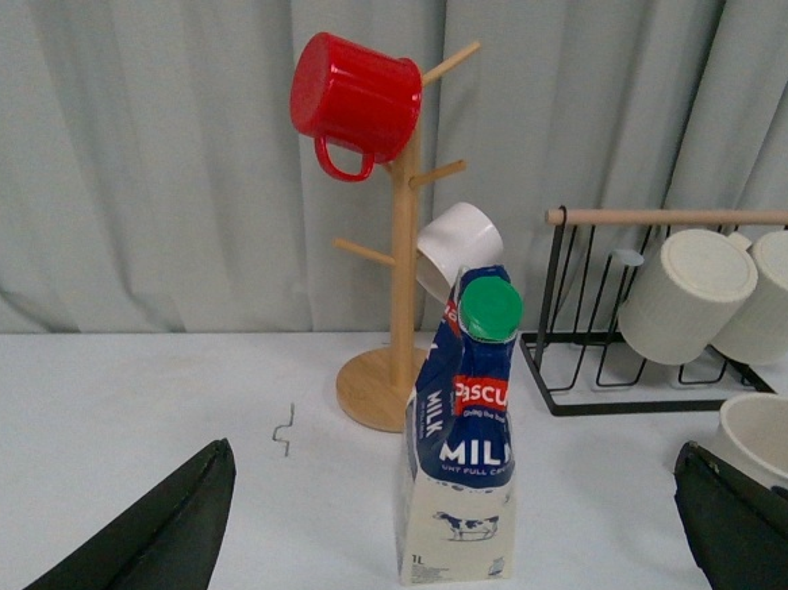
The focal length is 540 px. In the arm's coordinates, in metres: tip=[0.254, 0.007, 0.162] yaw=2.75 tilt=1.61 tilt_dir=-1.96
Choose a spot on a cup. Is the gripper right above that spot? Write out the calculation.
Cup: at (356, 95)
Spot straight below the gripper: below the image
Error right in the image: about -0.035 m
Error up in the image: about 0.298 m
Image right, in the arm's axes = (cos(yaw), sin(yaw)) = (cos(2.75), sin(2.75)) = (-0.924, 0.382)
Image up, in the arm's axes = (-sin(yaw), cos(yaw)) = (-0.382, -0.924)
Move = error right * image right + error up * image up = -0.035 * (-0.924, 0.382) + 0.298 * (-0.382, -0.924) = (-0.081, -0.289) m
Target = tip + move = (0.254, 0.007) + (-0.081, -0.289) = (0.173, -0.282) m
Length of the move = sqrt((-0.081)^2 + (-0.289)^2) = 0.300 m
Lined up (within 0.02 m)? 0.300 >= 0.02, so no
